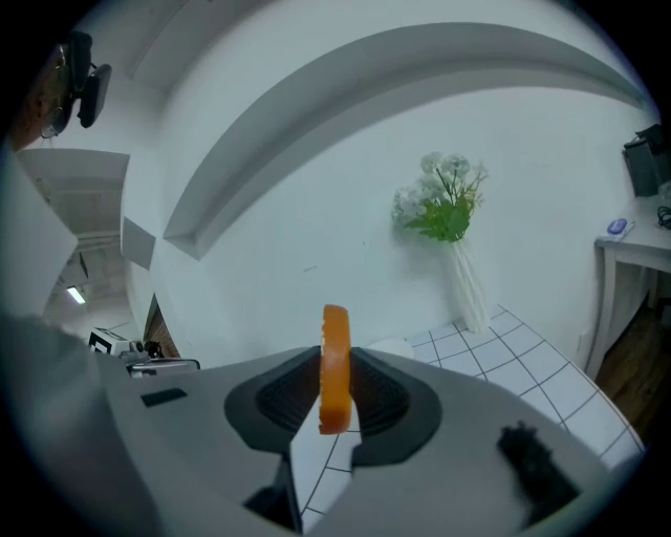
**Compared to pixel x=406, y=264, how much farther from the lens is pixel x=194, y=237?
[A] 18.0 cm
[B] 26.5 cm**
[B] 26.5 cm

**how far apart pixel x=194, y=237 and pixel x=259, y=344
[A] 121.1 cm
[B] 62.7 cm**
[B] 62.7 cm

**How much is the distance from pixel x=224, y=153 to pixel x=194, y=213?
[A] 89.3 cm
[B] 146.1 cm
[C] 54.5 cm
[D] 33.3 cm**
[D] 33.3 cm

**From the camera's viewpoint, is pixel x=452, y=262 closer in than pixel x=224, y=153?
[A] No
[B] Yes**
[B] Yes

